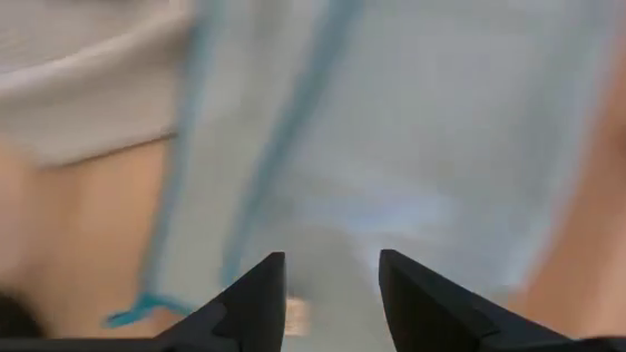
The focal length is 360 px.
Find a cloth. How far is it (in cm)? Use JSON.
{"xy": [62, 62], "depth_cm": 16.7}
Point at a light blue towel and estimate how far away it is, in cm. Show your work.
Location: (387, 121)
Endpoints: (179, 134), (549, 226)
Size in the image = sqrt((549 - 179)^2 + (226 - 134)^2) = 381 px
Actual size ≈ 18.3 cm
Distance from the camera = focal length * actual size / size in the image = 360 * 18.3 / 381 = 17.3 cm
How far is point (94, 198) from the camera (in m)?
0.201
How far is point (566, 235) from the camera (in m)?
0.161
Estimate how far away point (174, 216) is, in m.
0.194
